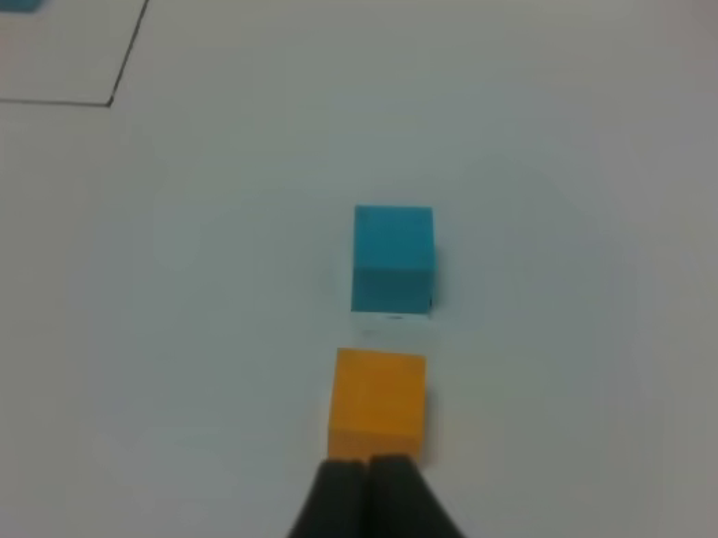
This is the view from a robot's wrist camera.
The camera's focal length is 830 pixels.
(1) i need the depth for the point at column 683, row 326
(in inches) Answer in a sentence.
Solution: As far as I can tell, the point at column 683, row 326 is 17.3 inches from the camera.
(2) What's the depth of the point at column 174, row 357 in this frame (inches)? Answer in a sentence.
Solution: The point at column 174, row 357 is at a depth of 16.0 inches.
(3) What is the range offset of the point at column 644, row 93 behind the blue cube at column 393, row 252 (inches)? Answer in a sentence.
Solution: The point at column 644, row 93 is more remote from the camera than the blue cube at column 393, row 252 by 5.8 inches.
(4) camera to the point at column 646, row 297 distance pls
(in inches) Answer in a sentence.
Solution: The photo places the point at column 646, row 297 at a depth of 17.7 inches.
(5) Let me know the depth of the orange cube at column 380, row 400. (in inches) Answer in a sentence.
Solution: The orange cube at column 380, row 400 appears at a camera distance of 14.2 inches.
(6) What's the spatial distance between the point at column 483, row 29 and the blue cube at column 393, row 252 (inches)? Answer in a sentence.
Solution: A string stretched from the point at column 483, row 29 to the blue cube at column 393, row 252 would measure 9.8 inches.
(7) Verify: the point at column 132, row 56 has smaller depth from the camera than the point at column 295, row 333. Answer yes or no.
Solution: no
(8) How far is the point at column 646, row 297 located from the orange cube at column 380, row 400 (inches)? Answer in a sentence.
Solution: The point at column 646, row 297 and the orange cube at column 380, row 400 sit about 6.8 inches from each other.
